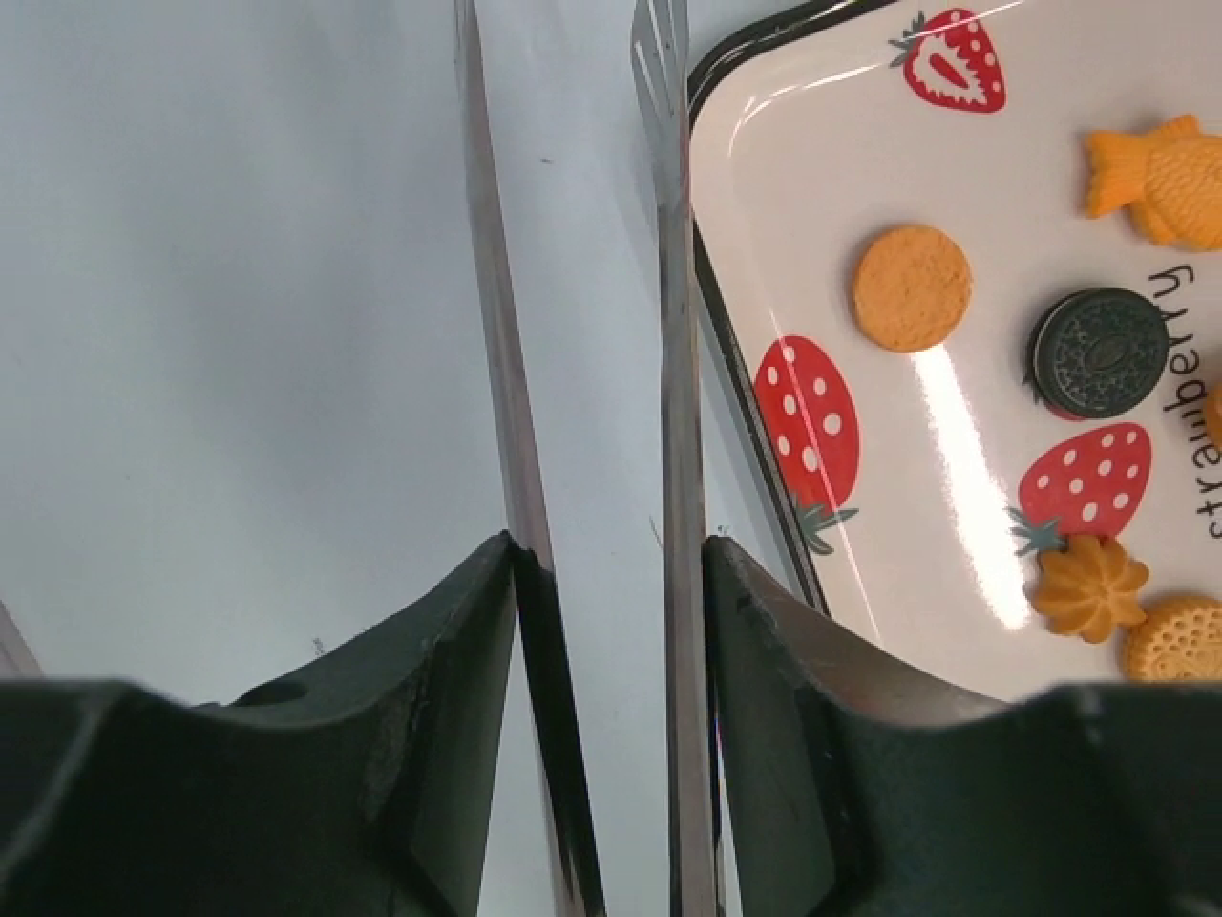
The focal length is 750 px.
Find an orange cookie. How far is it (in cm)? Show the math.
Pixel: (913, 276)
Edge pixels: (911, 226), (911, 352)
Apparent span = 352 − 226 = 126 px
Real span ≈ 4.4 cm
Depth = focal length × real span ÷ apparent span = 750 × 4.4 ÷ 126 = 26.2 cm
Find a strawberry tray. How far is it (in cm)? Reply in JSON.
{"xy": [860, 119], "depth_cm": 25.4}
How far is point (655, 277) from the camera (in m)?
0.267
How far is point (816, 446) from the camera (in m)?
0.274
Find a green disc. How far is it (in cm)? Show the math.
Pixel: (1100, 344)
Edge pixels: (1030, 353), (1167, 353)
Apparent span = 1167 − 1030 = 137 px
Real span ≈ 4.7 cm
Depth = focal length × real span ÷ apparent span = 750 × 4.7 ÷ 137 = 25.7 cm
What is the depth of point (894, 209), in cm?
26.1
